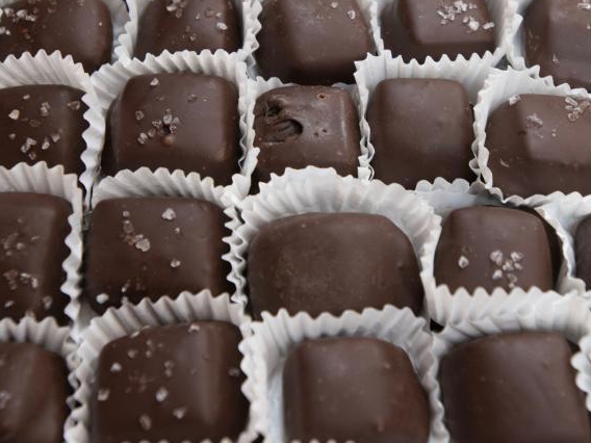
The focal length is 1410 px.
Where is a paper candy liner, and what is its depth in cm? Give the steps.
Location: (328, 201)
Opposite edges: (240, 215), (426, 203)
Size in the image = sqrt((426 - 240)^2 + (215 - 203)^2) = 186 px
True size ≈ 3.6 cm
Distance = focal length * true size / size in the image = 1410 * 3.6 / 186 = 27.3 cm
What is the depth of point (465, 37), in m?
0.290
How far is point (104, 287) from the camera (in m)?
0.262
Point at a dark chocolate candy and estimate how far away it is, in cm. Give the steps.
Location: (332, 265)
Opposite edges: (249, 265), (417, 265)
Size in the image = 417 - 249 = 168 px
True size ≈ 3.1 cm
Distance = focal length * true size / size in the image = 1410 * 3.1 / 168 = 26.0 cm
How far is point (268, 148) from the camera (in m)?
0.276
